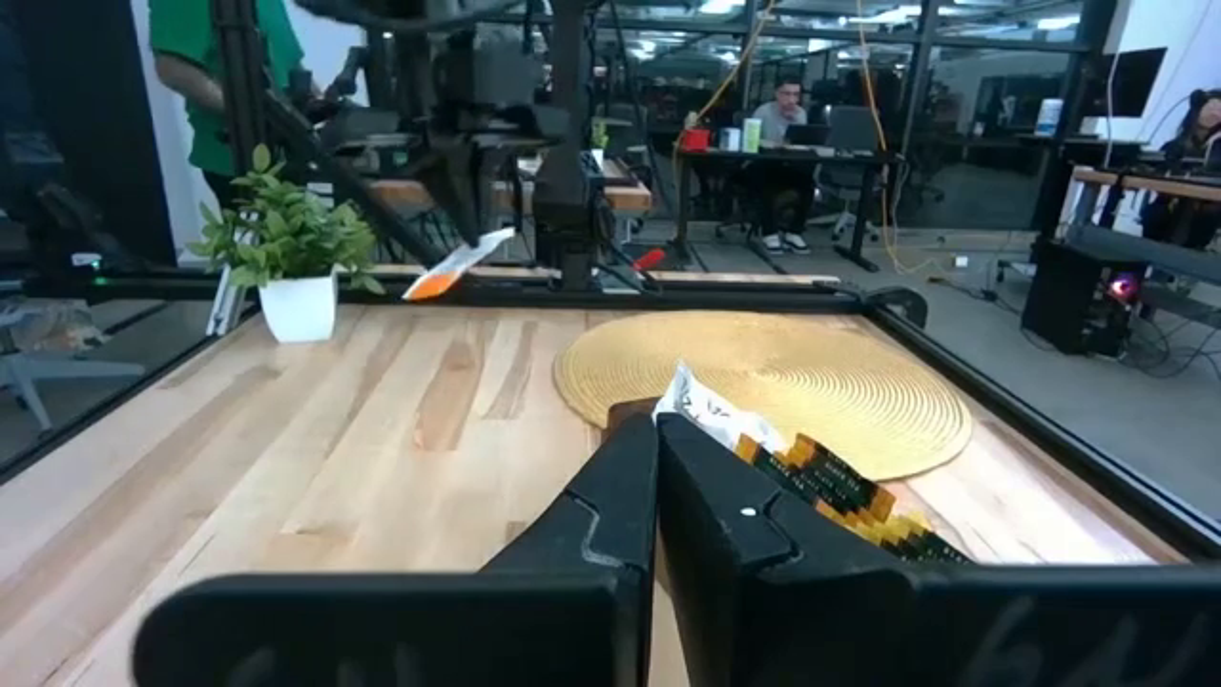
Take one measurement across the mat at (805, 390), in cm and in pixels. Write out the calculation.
True size ≈ 35.9 cm
Opposite edges: (567, 345), (970, 422)
Size in pixels = sqrt((970 - 567)^2 + (422 - 345)^2) = 410 px
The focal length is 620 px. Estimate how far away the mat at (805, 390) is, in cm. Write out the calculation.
Distance = focal length * true size / size in pixels = 620 * 35.9 / 410 = 54.3 cm
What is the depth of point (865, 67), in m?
3.807
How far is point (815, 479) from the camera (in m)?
0.293
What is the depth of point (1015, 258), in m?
3.975
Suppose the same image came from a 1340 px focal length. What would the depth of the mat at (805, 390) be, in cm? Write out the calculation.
Distance = focal length * true size / size in pixels = 1340 * 35.9 / 410 = 117.3 cm
